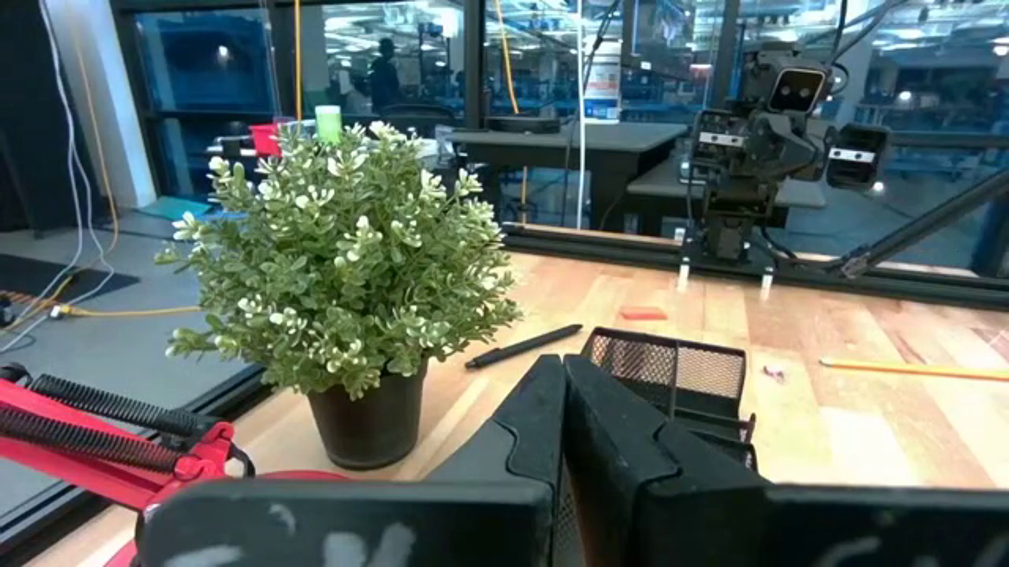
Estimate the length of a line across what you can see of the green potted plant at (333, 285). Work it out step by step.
Actual span ≈ 14.5 cm
Edge pixels: (271, 381), (417, 157)
Span in the image = √((417 − 271)² + (381 − 157)²) = 267 px
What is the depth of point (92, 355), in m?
2.165
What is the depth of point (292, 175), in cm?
25.1
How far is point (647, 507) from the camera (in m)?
0.060
